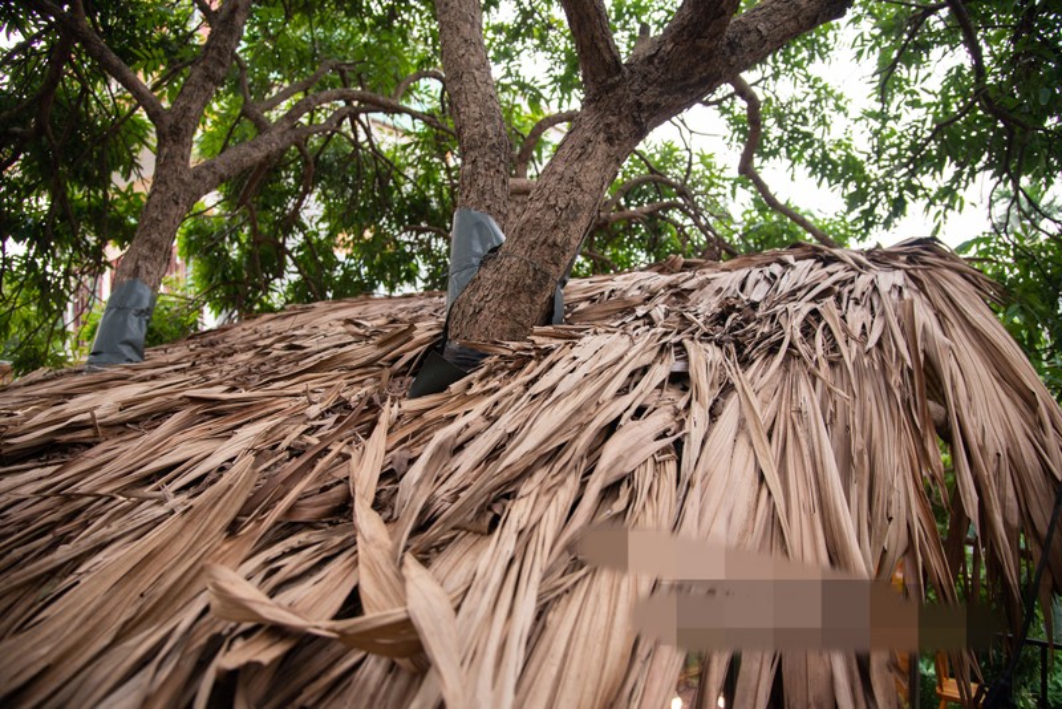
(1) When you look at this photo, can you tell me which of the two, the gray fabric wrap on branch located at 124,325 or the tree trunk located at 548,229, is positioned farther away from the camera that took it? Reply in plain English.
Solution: In terms of distance to the camera, between the gray fabric wrap on branch located at 124,325 and the tree trunk located at 548,229 the larger belongs to the gray fabric wrap on branch.
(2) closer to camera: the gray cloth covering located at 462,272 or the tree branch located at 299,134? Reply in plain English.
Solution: Checking the gray cloth covering located at 462,272 against the tree branch located at 299,134, the one with less depth is the gray cloth covering.
